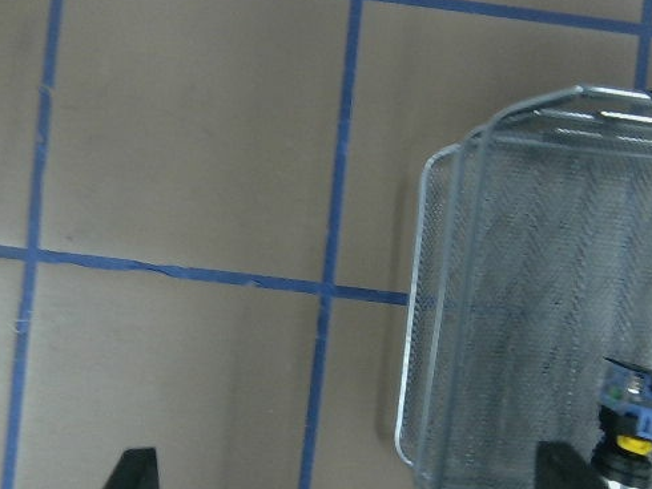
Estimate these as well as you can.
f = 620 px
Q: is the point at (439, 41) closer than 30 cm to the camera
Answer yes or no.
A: no
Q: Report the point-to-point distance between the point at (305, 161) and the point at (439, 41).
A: 14.4 cm
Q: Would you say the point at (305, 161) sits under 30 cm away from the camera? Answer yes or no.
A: no
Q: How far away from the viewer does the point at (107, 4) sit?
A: 48.3 cm
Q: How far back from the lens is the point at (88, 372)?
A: 49.1 cm
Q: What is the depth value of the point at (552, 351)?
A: 49.9 cm
